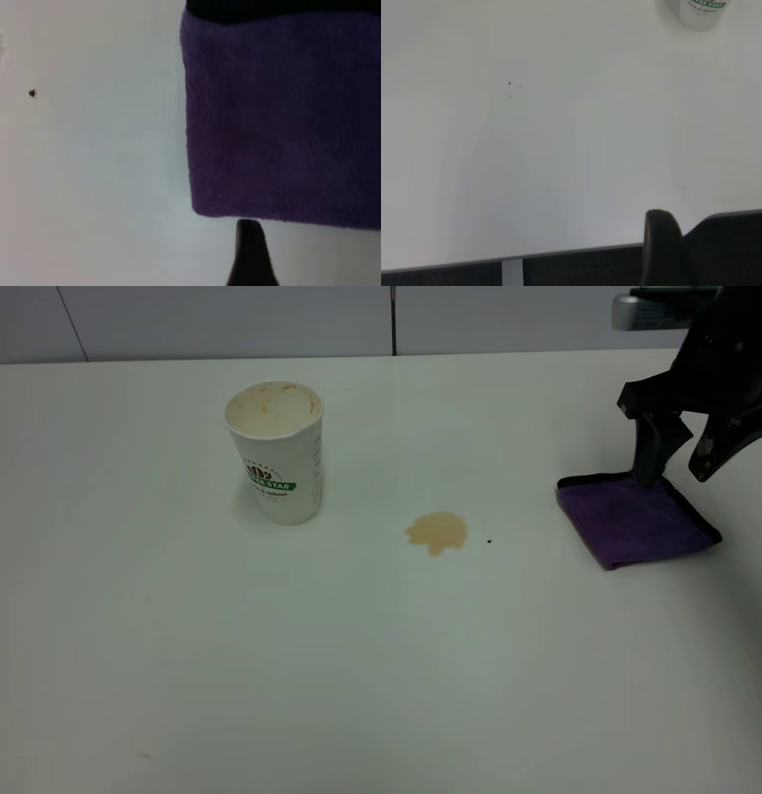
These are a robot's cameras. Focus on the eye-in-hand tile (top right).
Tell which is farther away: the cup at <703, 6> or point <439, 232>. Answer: the cup at <703, 6>
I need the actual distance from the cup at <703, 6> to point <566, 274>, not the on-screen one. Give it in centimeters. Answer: around 99.3 centimeters
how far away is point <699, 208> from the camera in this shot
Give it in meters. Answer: around 0.492 meters
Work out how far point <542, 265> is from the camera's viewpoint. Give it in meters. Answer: around 1.323 meters
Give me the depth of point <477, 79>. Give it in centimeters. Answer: around 57.4 centimeters
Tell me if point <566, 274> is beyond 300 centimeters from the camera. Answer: no
